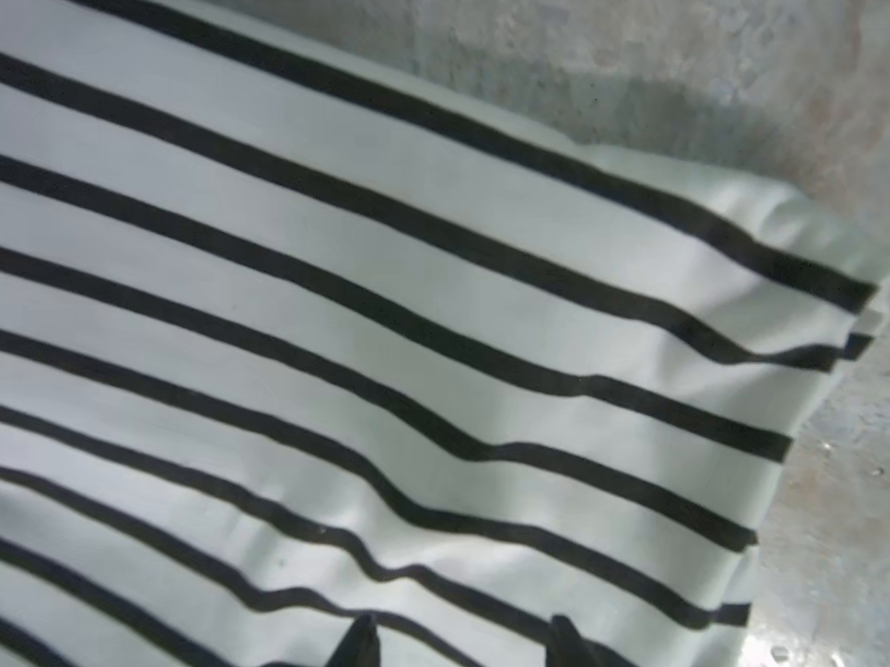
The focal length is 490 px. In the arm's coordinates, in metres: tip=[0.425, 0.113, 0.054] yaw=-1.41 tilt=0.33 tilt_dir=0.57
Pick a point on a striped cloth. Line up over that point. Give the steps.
Striped cloth: pixel (380, 353)
Where the gripper would land: (473, 553)
Error right in the picture ≈ -0.022 m
Error up in the picture ≈ 0.047 m
Picture right, in the arm's axes = (cos(yaw), sin(yaw)) = (cos(-1.41), sin(-1.41)) = (0.160, -0.987)
Picture up, in the arm's axes = (-sin(yaw), cos(yaw)) = (0.987, 0.160)
Move = error right × picture right + error up × picture up = -0.022 × (0.160, -0.987) + 0.047 × (0.987, 0.160) = (0.043, 0.029) m
Target = tip + move = (0.425, 0.113) + (0.043, 0.029) = (0.468, 0.142) m
Distance to move = √(0.043² + 0.029²) = 0.052 m
Lined up before moving (within 0.02 m)? 0.052 ≥ 0.02, so no
